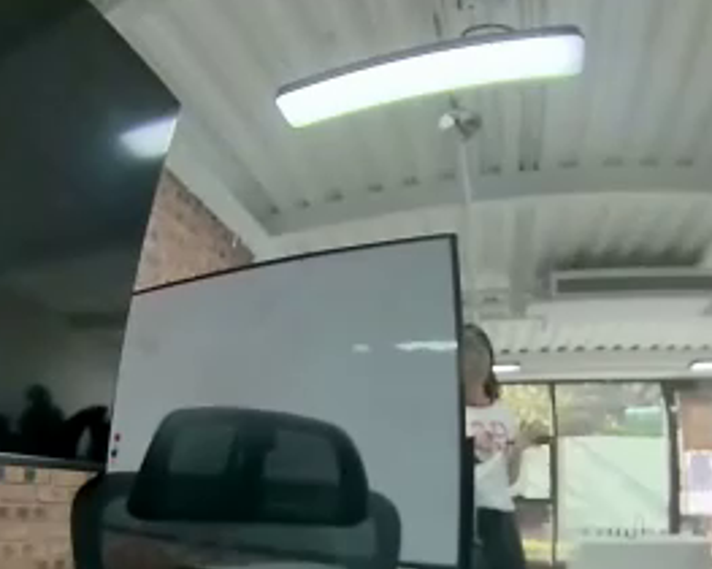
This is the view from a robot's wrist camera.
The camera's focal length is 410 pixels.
[request] Distance, the whiteboard at (296, 388) to pixel (602, 296)? Report lengths in m. Round it.
[reply] I get 2.9 meters.
[request] distance from camera to the whiteboard at (296, 388)? Report lengths in m. Round it.
[reply] Its depth is about 1.0 meters.
[request] Which is at a greater distance from the camera, pixel (147, 399) or pixel (466, 280)?
[reply] Pixel (466, 280) sits farther back.
